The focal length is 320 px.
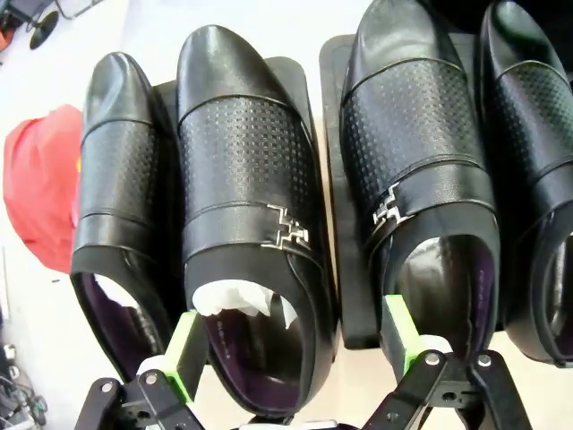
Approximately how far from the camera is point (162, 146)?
223mm

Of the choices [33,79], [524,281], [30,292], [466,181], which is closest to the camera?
[466,181]

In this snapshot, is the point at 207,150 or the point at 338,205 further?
the point at 338,205

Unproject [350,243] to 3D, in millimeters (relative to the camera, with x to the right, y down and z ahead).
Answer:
(47, 17, 242)

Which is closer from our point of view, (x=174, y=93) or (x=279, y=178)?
(x=279, y=178)

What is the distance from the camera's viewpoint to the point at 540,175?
152 millimetres

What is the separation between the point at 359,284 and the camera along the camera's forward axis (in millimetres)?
247

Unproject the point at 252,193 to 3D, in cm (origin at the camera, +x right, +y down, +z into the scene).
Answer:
(-1.9, -1.4, 16.9)

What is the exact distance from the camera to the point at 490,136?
0.201 m

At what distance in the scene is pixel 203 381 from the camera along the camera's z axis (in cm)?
34.5

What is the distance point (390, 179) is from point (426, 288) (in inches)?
3.50

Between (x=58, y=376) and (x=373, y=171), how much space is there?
7.107ft

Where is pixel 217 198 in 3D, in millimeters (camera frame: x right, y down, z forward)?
(-38, -12, 169)

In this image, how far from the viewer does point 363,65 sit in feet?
0.637

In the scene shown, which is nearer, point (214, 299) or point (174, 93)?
point (214, 299)

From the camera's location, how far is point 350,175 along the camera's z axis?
21.6 cm

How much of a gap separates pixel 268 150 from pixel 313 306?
8.9cm

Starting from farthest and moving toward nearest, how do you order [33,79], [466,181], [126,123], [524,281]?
[33,79]
[126,123]
[524,281]
[466,181]

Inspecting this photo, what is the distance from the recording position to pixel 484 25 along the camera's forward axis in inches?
7.03

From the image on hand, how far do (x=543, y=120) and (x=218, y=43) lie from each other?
0.719 feet

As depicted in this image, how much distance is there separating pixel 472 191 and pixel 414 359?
93 mm

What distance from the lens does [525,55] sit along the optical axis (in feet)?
0.529

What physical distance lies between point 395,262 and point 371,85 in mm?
112
